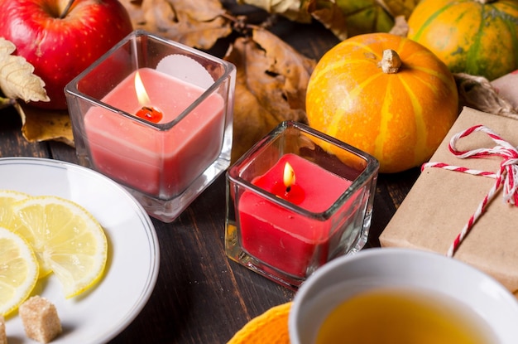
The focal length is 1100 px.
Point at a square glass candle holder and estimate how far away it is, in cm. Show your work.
Position in the image: (155, 120)
Edge pixels: (117, 44), (194, 196)
Apparent size = √((194 − 117)² + (196 − 44)²) = 170 px
Physical size ≈ 8.7 cm
Depth = focal length × physical size ÷ apparent size = 1100 × 8.7 ÷ 170 = 56.3 cm
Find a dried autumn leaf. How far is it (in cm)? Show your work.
Position in the image: (266, 87)
Edge pixels: (234, 160), (277, 37)
Apparent size = √((277 − 234)² + (160 − 37)²) = 130 px
Physical size ≈ 7.4 cm
Depth = focal length × physical size ÷ apparent size = 1100 × 7.4 ÷ 130 = 62.6 cm
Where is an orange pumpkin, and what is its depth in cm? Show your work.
Position in the image: (384, 98)
Edge pixels: (313, 71), (452, 124)
Apparent size = √((452 − 313)² + (124 − 71)²) = 149 px
Physical size ≈ 7.6 cm
Depth = focal length × physical size ÷ apparent size = 1100 × 7.6 ÷ 149 = 56.1 cm
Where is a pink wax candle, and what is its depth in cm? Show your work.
Position in the image: (152, 144)
Edge pixels: (88, 142), (223, 126)
Apparent size = √((223 − 88)² + (142 − 126)²) = 136 px
Physical size ≈ 6.9 cm
Depth = focal length × physical size ÷ apparent size = 1100 × 6.9 ÷ 136 = 55.8 cm
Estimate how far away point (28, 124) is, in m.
0.59
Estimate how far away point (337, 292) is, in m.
0.42
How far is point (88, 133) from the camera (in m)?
0.55
